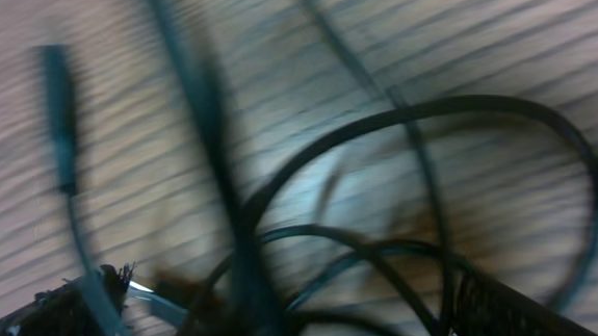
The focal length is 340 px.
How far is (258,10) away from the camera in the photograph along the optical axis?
5.63 inches

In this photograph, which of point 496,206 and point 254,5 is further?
point 254,5

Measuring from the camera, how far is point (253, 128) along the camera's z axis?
5.53 inches

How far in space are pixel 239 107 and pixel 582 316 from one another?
14.2 cm

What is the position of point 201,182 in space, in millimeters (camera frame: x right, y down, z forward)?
(-42, 6, 144)

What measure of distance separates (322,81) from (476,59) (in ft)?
0.187

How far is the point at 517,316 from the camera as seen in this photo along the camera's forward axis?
71 mm

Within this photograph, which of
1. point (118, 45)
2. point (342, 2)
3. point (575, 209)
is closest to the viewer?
point (575, 209)

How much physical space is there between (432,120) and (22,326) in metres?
0.127

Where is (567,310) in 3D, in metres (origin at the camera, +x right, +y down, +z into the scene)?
(0.088, 0.047, 0.112)

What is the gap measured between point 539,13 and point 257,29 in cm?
10.6

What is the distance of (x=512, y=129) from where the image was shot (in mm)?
119

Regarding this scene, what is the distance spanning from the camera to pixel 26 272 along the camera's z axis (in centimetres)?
16.2

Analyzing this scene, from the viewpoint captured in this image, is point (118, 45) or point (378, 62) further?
point (118, 45)

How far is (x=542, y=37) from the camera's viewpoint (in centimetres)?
11.8

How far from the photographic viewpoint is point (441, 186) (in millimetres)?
123

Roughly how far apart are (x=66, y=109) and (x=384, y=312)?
172mm

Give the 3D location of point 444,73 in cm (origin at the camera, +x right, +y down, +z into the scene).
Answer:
(5.4, -3.5, 12.5)

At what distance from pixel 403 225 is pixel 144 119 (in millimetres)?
121

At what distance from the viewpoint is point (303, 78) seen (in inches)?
5.38

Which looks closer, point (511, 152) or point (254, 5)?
point (511, 152)

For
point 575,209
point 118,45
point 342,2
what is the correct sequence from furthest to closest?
1. point 118,45
2. point 342,2
3. point 575,209

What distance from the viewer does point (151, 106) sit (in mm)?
152
